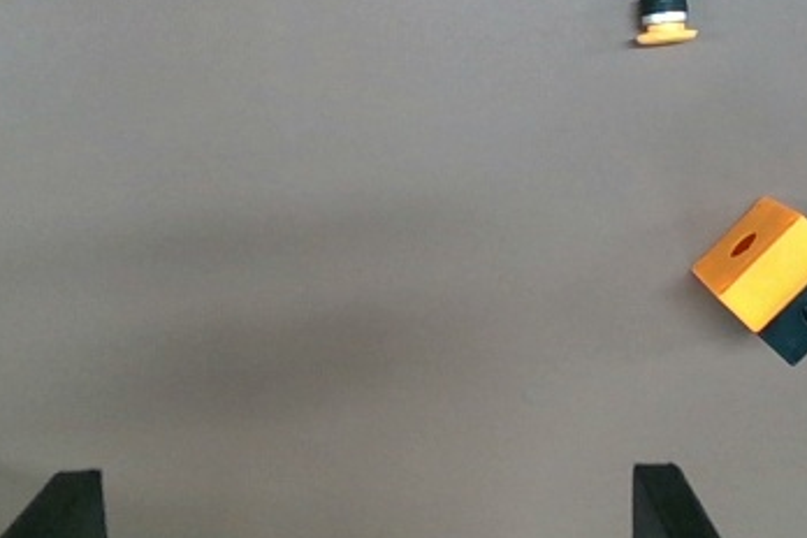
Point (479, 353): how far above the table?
0.0 centimetres
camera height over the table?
61.3 centimetres
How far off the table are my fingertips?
45.9 centimetres
